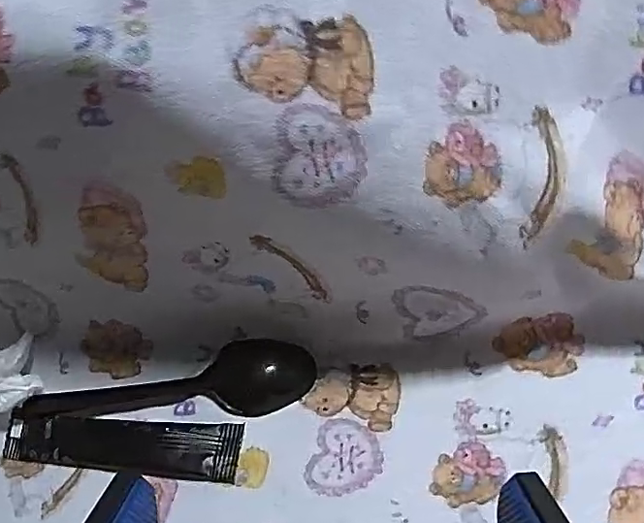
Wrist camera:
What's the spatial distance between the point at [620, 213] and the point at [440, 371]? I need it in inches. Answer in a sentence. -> Going straight from the point at [620, 213] to the point at [440, 371] covers 3.3 inches.
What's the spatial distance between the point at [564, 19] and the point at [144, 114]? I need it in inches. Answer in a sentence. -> Going straight from the point at [564, 19] to the point at [144, 114] covers 5.0 inches.
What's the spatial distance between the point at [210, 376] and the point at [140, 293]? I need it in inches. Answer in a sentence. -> Going straight from the point at [210, 376] to the point at [140, 293] covers 1.6 inches.
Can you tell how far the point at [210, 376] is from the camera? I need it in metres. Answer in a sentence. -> The distance from the camera to the point at [210, 376] is 0.214 metres.
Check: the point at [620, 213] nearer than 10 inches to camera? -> yes
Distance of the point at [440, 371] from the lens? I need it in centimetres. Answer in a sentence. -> From the lens, the point at [440, 371] is about 20.8 centimetres away.
